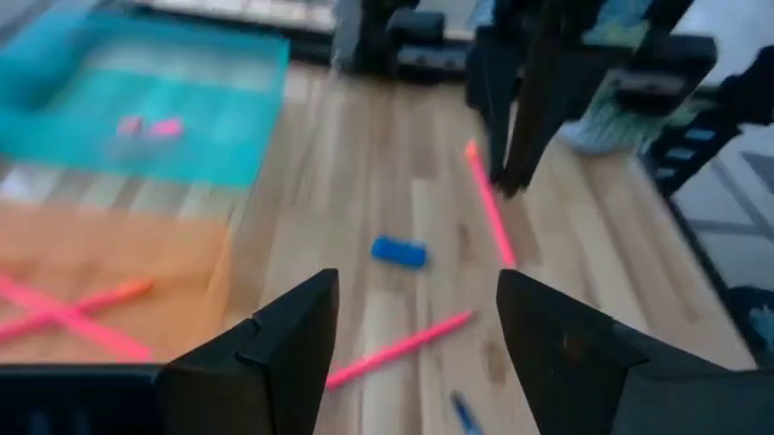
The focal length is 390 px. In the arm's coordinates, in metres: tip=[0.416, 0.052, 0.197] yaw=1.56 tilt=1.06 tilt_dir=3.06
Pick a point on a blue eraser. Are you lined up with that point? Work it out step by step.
Blue eraser: at (402, 253)
Spot straight below the gripper: below the image
Offset right in the image ≈ 0.026 m
Offset up in the image ≈ 0.156 m
Image right, in the arm's axes = (cos(yaw), sin(yaw)) = (cos(1.56), sin(1.56)) = (0.011, 1.000)
Image up, in the arm's axes = (-sin(yaw), cos(yaw)) = (-1.000, 0.011)
Move = offset right * image right + offset up * image up = 0.026 * (0.011, 1.000) + 0.156 * (-1.000, 0.011) = (-0.156, 0.028) m
Target = tip + move = (0.416, 0.052) + (-0.156, 0.028) = (0.260, 0.080) m
Distance to move = sqrt((-0.156)^2 + 0.028^2) = 0.158 m
Lined up (within 0.02 m)? 0.158 >= 0.02, so no
